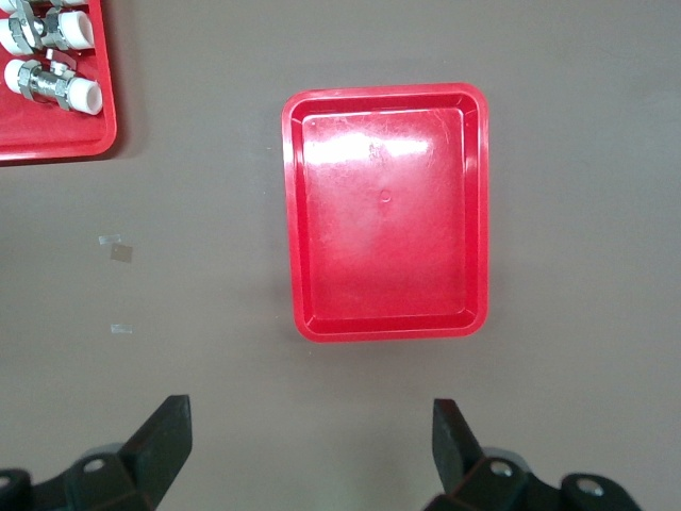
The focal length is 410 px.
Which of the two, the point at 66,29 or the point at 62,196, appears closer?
the point at 66,29

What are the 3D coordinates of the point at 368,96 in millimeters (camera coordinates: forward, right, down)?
(514, 32, -201)

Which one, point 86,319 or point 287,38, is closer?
point 287,38

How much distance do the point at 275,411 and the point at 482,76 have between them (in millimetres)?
554

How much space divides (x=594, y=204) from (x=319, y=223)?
0.378m

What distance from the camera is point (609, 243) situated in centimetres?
56.9

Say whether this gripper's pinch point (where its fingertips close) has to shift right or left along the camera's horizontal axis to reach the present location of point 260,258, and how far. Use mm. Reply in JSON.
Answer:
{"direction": "left", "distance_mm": 106}

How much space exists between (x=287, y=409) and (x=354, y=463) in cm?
13.3

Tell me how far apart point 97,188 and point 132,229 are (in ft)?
0.238

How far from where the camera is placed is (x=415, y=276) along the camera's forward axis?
22.69 inches

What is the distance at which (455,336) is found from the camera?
56.7cm

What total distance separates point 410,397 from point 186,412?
1.662 feet

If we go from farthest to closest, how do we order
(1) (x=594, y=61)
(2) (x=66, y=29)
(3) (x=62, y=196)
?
(3) (x=62, y=196) → (1) (x=594, y=61) → (2) (x=66, y=29)

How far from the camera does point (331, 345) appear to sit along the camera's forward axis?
23.49 inches

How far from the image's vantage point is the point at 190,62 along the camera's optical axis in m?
0.543

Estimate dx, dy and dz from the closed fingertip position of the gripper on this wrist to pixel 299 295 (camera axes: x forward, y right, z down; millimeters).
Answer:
(394, -48, -8)

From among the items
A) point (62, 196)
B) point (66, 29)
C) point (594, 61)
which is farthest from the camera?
point (62, 196)

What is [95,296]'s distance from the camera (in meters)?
0.592

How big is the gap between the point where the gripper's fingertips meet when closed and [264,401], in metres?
0.485

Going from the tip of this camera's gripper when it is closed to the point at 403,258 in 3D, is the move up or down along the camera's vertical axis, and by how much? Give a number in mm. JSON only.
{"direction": "up", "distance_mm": 58}

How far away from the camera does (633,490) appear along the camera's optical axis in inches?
24.40

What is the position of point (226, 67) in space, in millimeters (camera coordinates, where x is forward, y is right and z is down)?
(544, -156, -252)

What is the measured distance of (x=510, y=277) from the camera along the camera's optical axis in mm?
578

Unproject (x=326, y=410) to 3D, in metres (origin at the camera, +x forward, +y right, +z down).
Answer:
(0.611, -0.025, 0.228)

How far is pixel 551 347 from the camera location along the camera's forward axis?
0.591 m

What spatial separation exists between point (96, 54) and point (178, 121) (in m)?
0.122
